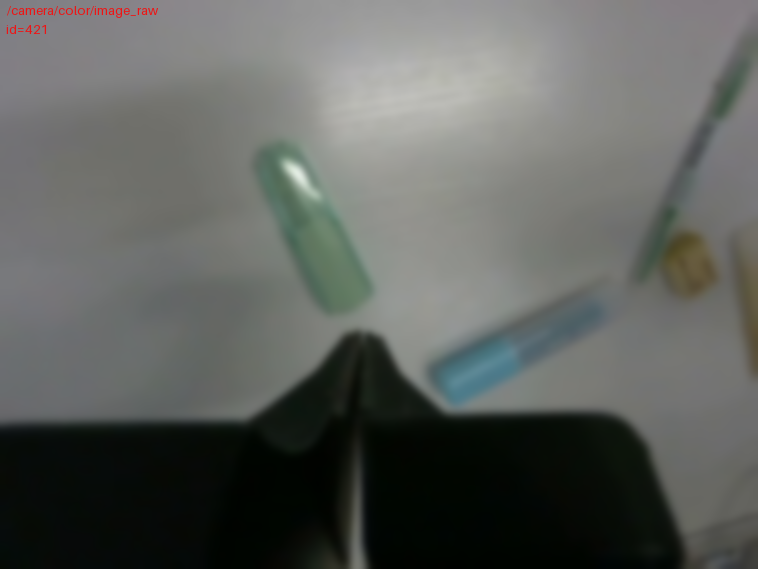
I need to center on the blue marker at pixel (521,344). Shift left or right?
right
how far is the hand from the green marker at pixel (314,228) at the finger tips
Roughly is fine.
around 8cm
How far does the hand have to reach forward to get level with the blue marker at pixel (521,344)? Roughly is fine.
around 6cm
